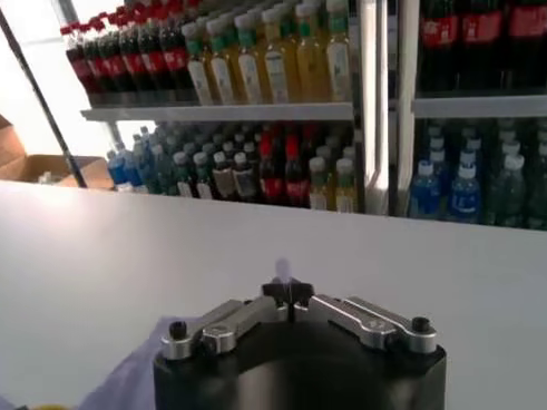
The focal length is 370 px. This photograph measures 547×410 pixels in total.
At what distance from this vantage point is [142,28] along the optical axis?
941 millimetres

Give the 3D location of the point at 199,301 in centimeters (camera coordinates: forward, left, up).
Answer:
(27.6, 5.5, -7.2)

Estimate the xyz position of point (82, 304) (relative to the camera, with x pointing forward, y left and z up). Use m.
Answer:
(0.296, 0.153, -0.080)

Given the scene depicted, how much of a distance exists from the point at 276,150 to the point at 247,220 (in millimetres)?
635

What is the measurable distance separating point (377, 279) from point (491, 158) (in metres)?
0.680

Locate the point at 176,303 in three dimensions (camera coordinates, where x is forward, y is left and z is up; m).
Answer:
(0.278, 0.073, -0.074)

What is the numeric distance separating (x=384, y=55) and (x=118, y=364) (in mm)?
604

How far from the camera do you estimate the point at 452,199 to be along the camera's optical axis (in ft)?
2.574

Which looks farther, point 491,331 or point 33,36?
point 33,36

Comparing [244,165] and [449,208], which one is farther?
[244,165]

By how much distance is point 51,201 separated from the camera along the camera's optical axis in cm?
46.8

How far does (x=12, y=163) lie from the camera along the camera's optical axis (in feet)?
7.896

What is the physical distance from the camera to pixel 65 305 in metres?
0.298

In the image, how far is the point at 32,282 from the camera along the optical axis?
0.333 meters

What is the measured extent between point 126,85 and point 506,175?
98.2cm

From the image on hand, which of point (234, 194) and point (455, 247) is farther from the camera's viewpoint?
point (234, 194)

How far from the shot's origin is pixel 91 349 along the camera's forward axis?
0.255m

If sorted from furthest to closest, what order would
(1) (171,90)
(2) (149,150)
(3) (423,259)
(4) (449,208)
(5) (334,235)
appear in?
(2) (149,150) → (1) (171,90) → (4) (449,208) → (5) (334,235) → (3) (423,259)

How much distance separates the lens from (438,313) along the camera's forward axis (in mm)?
228

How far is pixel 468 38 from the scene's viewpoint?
655 mm

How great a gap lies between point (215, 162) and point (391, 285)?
0.895 metres

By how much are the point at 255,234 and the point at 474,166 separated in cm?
63.8

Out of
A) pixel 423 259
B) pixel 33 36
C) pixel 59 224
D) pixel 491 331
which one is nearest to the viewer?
pixel 491 331
